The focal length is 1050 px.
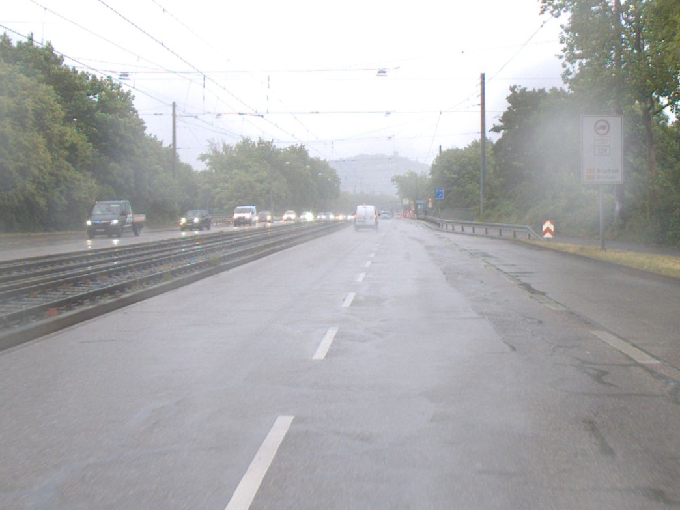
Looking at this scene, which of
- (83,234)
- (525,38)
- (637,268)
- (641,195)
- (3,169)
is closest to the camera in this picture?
(637,268)

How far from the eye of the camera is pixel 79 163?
80.6 meters

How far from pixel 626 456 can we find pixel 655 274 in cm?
1949

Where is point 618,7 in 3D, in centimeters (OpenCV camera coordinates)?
(1173, -996, 4326)

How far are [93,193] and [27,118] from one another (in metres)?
8.72

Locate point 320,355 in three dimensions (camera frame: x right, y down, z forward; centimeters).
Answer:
(-21, 102, 1134)

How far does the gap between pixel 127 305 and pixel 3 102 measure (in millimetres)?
53757

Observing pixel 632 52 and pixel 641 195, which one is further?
pixel 641 195

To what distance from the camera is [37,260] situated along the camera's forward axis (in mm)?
32183

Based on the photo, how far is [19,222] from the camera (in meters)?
72.7

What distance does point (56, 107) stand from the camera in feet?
251

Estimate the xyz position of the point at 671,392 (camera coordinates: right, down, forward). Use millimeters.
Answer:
(2898, 1151, 9066)

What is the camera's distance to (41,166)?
2814 inches

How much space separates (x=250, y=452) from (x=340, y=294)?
12.4 m

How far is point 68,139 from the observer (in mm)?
75605

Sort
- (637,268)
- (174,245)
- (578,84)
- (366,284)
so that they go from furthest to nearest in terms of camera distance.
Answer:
(174,245)
(578,84)
(637,268)
(366,284)

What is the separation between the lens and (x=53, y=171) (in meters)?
73.7

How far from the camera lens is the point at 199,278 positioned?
74.7 feet

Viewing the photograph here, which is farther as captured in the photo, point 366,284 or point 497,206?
point 497,206

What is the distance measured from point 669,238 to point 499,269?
1846cm

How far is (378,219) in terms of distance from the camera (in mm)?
76043

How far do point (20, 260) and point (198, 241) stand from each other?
21247 millimetres

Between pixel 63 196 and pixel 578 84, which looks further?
pixel 63 196
